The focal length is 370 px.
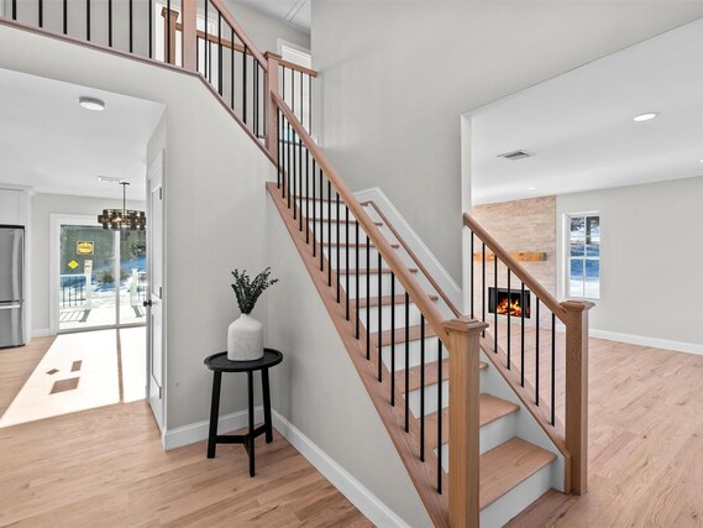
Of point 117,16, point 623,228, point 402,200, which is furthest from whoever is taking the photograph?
point 623,228

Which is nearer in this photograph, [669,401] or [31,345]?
[669,401]

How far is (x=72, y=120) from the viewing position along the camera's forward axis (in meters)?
2.94

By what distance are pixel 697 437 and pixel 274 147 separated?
13.1 ft

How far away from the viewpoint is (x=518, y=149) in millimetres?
3746

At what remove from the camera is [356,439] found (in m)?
2.05

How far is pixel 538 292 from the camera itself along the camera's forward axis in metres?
2.33

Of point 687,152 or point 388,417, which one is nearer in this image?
point 388,417

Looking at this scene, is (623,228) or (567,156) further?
(623,228)

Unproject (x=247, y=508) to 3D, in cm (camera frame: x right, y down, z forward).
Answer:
(-56, 133, 204)

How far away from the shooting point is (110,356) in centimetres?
510

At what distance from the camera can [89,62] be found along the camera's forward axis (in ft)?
8.05

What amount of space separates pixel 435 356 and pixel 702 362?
14.2 ft

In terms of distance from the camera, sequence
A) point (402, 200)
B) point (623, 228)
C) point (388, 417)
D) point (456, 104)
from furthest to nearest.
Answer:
point (623, 228)
point (402, 200)
point (456, 104)
point (388, 417)

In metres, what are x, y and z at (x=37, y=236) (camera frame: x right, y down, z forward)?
(-5.26, -0.46, 6.48)

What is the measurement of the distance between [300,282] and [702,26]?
259 cm

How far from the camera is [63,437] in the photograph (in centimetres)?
287

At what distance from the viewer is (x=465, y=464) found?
149 cm

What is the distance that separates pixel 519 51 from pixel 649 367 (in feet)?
13.5

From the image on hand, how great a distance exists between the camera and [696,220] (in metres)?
4.88

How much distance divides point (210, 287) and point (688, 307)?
616 centimetres

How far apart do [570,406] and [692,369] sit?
11.9ft

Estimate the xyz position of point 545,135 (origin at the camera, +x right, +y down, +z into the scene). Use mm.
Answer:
(1767, -1167, 3304)
